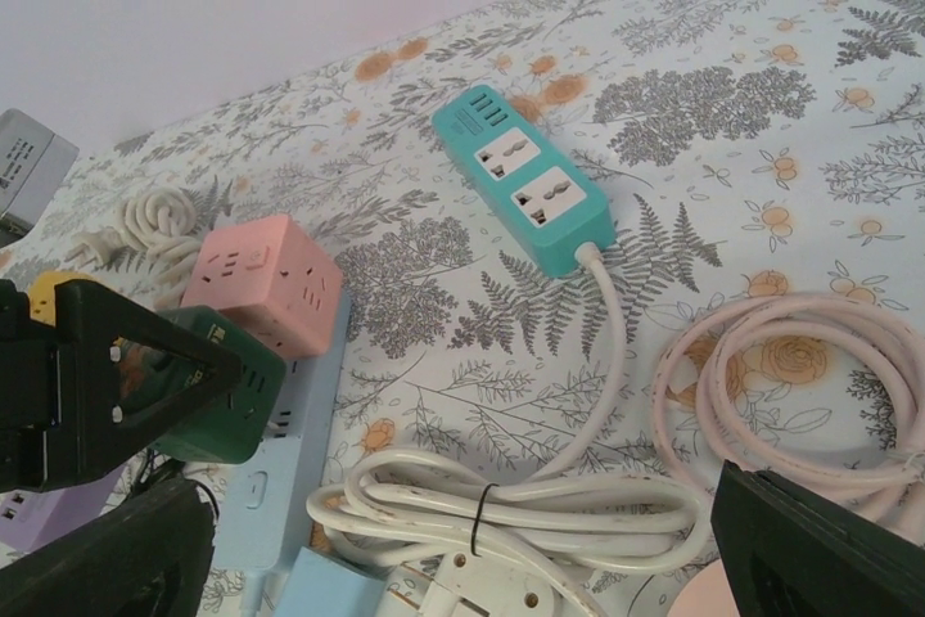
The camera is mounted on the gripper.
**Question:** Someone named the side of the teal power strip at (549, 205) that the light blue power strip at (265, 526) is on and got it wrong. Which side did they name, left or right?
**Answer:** Right.

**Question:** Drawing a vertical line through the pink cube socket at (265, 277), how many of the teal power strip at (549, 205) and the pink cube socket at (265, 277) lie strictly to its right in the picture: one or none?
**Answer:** One.

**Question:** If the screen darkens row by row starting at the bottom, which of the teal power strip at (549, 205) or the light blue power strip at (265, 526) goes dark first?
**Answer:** The light blue power strip.

